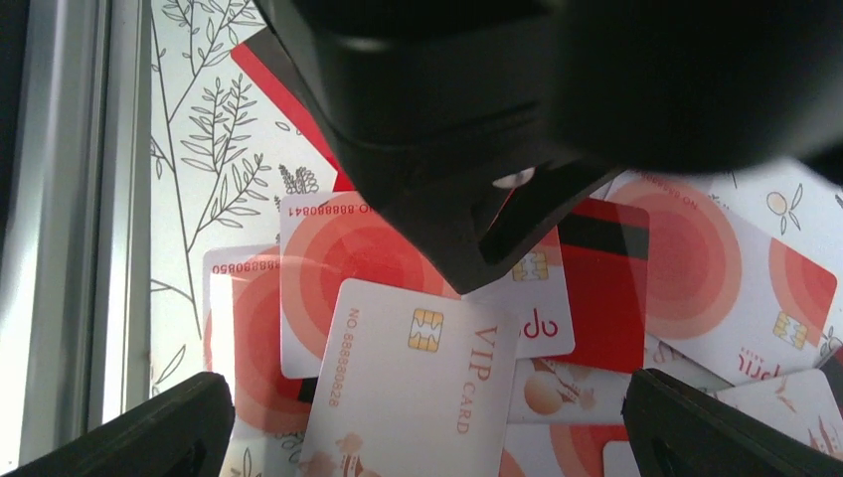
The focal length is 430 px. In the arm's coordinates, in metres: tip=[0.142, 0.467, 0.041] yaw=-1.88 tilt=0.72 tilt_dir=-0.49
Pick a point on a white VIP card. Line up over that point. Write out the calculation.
White VIP card: pixel (414, 388)
Spot straight below the gripper: (419, 386)
Error right in the image ≈ -0.002 m
Error up in the image ≈ -0.001 m
Image right, in the arm's axes = (cos(yaw), sin(yaw)) = (cos(-1.88), sin(-1.88)) = (-0.304, -0.953)
Image up, in the arm's axes = (-sin(yaw), cos(yaw)) = (0.953, -0.304)
Move = error right × image right + error up × image up = -0.002 × (-0.304, -0.953) + (-0.001) × (0.953, -0.304) = (0.000, 0.002) m
Goal = tip + move = (0.142, 0.467) + (0.000, 0.002) = (0.142, 0.469) m
Length of the move = √(0.000² + 0.002²) = 0.002 m
Already lined up (within 0.02 m)? 0.002 < 0.02, so yes
